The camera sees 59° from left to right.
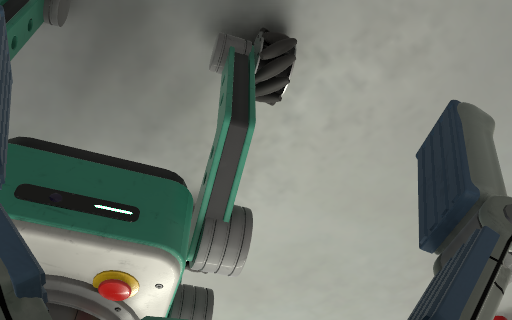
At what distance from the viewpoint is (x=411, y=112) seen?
0.821 m

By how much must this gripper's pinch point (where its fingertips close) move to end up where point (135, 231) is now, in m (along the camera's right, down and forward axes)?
(-0.116, 0.090, 0.331)

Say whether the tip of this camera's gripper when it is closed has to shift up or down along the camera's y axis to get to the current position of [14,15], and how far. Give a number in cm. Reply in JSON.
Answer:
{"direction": "up", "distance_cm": 15.1}

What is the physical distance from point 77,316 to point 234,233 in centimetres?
18.9

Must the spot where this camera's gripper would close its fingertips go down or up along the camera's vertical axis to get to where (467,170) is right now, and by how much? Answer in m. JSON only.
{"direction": "down", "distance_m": 0.021}

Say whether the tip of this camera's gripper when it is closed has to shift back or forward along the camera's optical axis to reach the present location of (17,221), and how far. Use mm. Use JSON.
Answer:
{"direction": "forward", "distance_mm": 301}

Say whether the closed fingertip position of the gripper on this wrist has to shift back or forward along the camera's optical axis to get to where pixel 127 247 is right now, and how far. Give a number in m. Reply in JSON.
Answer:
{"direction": "forward", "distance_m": 0.318}

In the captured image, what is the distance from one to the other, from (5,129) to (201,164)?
788 mm

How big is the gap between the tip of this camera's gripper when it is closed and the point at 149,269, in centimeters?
37.1

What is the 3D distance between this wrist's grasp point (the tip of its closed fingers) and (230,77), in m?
0.472

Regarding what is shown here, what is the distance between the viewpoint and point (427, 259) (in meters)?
1.088

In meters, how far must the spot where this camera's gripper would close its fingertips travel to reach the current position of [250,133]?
0.404

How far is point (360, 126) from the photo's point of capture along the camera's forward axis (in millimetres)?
839

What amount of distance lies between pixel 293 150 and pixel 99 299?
0.488m

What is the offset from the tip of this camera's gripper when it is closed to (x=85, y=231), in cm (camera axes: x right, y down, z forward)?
(-16.0, 8.7, 31.4)

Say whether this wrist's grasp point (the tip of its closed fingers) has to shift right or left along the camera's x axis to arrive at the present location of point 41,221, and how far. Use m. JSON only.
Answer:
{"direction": "left", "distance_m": 0.199}

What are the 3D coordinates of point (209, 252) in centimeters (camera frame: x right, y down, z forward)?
(-5.5, 10.9, 53.4)

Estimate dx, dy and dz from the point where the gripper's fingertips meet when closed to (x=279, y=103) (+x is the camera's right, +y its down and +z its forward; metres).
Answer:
(0.046, -0.082, 0.679)

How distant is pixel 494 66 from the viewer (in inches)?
30.14

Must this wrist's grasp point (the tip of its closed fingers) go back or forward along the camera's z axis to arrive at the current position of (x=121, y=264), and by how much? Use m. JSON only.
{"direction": "forward", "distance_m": 0.327}
